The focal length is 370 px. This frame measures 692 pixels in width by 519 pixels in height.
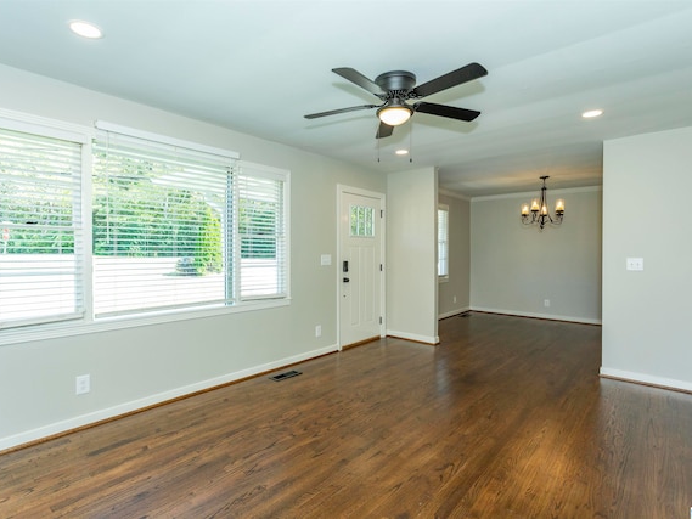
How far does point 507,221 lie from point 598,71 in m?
5.64

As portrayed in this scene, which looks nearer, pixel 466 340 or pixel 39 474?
pixel 39 474

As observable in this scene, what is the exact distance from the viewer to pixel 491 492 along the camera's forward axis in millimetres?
2100

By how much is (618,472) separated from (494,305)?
6013 mm

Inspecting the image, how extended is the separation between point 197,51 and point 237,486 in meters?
2.62

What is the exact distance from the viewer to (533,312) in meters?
7.61

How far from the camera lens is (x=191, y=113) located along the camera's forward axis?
3.24 meters

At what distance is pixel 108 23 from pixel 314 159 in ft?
9.13

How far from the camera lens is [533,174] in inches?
230

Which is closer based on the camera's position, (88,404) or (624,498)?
(624,498)

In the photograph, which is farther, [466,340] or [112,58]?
[466,340]

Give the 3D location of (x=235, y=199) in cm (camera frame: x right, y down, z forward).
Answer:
(-114, -61, 374)

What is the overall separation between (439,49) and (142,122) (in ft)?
7.93

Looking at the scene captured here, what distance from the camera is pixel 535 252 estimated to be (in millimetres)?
7563

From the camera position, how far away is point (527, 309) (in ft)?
25.2

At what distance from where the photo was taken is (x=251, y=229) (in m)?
3.91

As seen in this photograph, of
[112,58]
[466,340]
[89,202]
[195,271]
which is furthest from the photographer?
[466,340]

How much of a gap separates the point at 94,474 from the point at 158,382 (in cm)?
102

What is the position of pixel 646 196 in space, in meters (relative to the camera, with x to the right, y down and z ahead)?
(3.07, -0.65, 3.89)

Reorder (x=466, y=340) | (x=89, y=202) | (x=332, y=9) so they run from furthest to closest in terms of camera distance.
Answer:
(x=466, y=340) → (x=89, y=202) → (x=332, y=9)

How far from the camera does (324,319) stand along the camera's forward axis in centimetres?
478

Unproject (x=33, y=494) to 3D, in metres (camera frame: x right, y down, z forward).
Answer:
(-1.74, 1.31, 1.98)

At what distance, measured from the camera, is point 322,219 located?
4699mm
